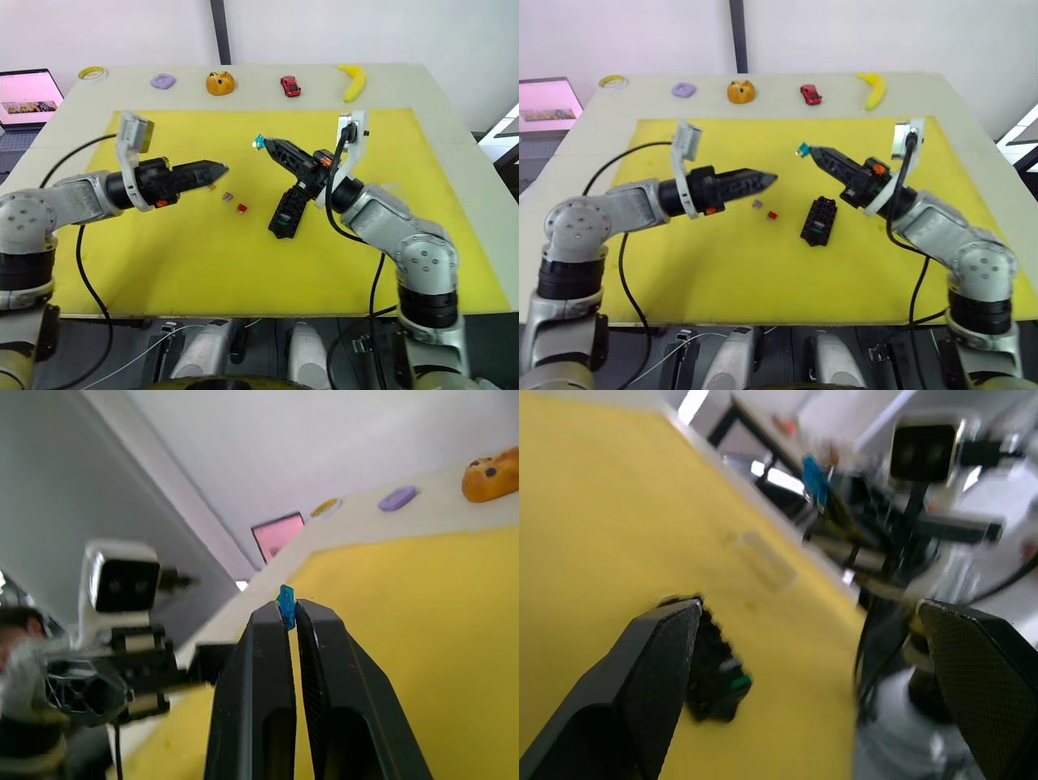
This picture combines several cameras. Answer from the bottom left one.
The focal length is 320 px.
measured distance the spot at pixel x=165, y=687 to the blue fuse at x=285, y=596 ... 12.8 centimetres
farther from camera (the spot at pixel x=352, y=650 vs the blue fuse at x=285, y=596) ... The blue fuse at x=285, y=596
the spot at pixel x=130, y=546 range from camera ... 21.1 centimetres
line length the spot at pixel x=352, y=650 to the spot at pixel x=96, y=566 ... 17.0 centimetres
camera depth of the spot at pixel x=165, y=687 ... 19.8 centimetres
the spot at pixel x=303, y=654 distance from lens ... 8.2 centimetres
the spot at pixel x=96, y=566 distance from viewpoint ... 18.9 centimetres
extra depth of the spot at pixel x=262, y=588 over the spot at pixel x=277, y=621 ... 59.6 centimetres
